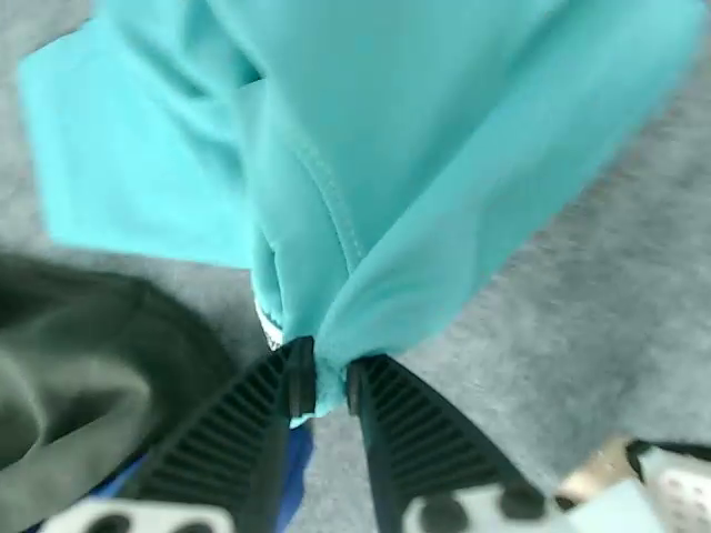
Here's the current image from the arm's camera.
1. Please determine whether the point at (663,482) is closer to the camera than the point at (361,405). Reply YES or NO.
NO
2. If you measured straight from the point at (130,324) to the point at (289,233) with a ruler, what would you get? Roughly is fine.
4 inches
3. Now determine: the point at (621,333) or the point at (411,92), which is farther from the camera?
the point at (621,333)
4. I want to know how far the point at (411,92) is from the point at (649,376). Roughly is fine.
7 inches
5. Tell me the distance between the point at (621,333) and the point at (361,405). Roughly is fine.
6 inches
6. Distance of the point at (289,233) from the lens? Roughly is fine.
7 inches
